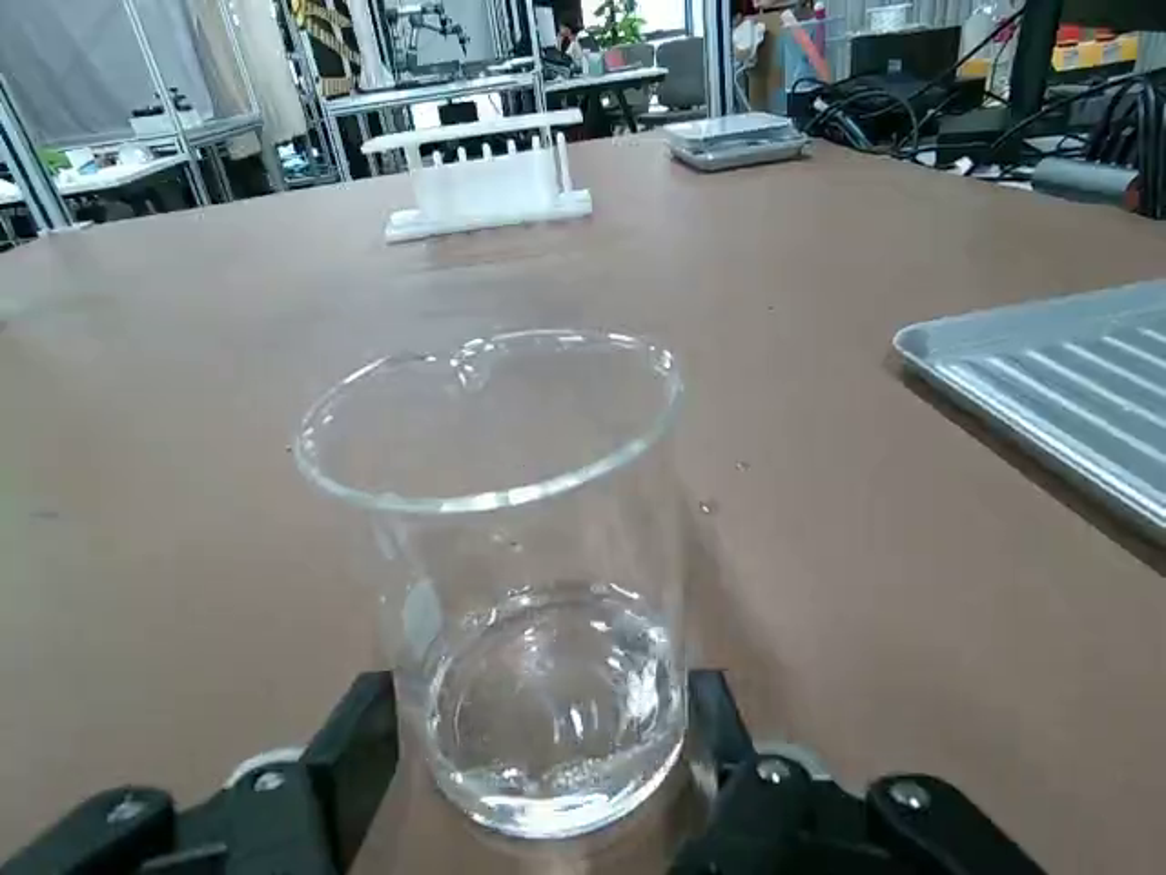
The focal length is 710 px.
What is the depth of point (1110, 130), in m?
0.57
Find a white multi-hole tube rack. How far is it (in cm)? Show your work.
Pixel: (516, 186)
Edges: (469, 123), (483, 226)
Size in pixels = √((483 − 469)² + (226 − 123)²) = 104 px
Physical size ≈ 10.1 cm
Depth = focal length × physical size / size in pixels = 710 × 10.1 / 104 = 69.0 cm
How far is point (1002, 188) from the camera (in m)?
0.61
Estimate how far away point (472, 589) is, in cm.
18.9
